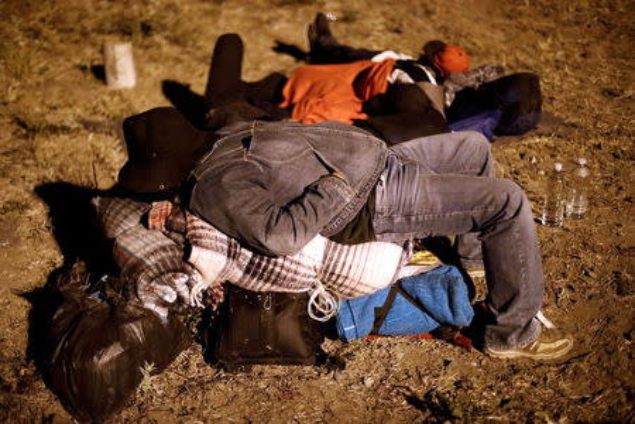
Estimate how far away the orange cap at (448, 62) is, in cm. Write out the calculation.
Edge pixels: (433, 61), (469, 61)
Physical size ≈ 33.8 cm
Size in pixels = 469 - 433 = 36 px
Focal length ≈ 580 px
Depth = focal length · physical size / size in pixels = 580 · 33.8 / 36 = 544.6 cm
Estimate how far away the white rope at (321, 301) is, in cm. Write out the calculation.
Edge pixels: (308, 291), (335, 315)
Physical size ≈ 20.4 cm
Size in pixels = √((335 - 308)² + (315 - 291)²) = 36 px
Depth = focal length · physical size / size in pixels = 580 · 20.4 / 36 = 328.7 cm
